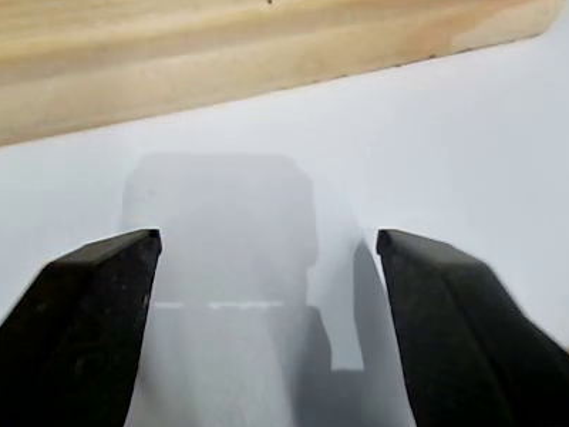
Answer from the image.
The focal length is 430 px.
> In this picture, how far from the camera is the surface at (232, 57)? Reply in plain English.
Measured from the camera, the surface at (232, 57) is 12 cm away.
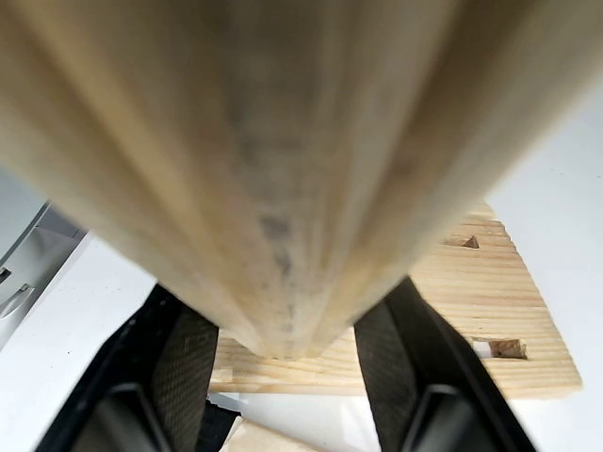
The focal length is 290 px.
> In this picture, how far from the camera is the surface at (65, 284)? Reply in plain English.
Measured from the camera, the surface at (65, 284) is 20 cm away.
